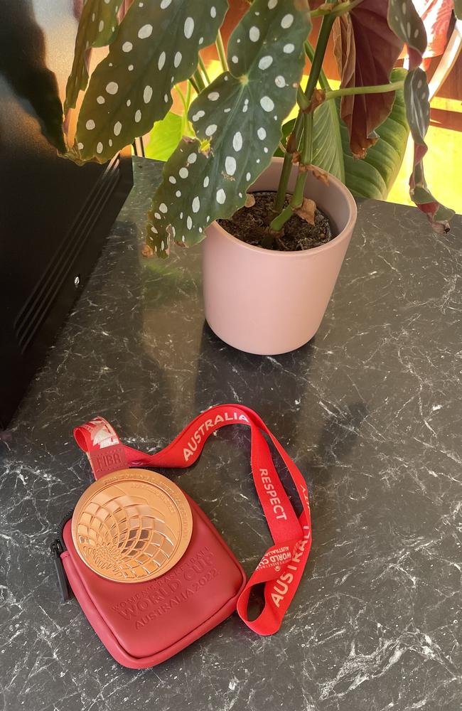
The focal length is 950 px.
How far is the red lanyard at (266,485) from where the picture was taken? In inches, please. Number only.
30

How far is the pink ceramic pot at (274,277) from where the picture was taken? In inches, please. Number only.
30

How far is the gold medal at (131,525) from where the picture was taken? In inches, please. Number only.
28

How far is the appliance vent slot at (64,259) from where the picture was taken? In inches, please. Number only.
33

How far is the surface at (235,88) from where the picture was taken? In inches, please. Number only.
25

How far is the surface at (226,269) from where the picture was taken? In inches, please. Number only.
31

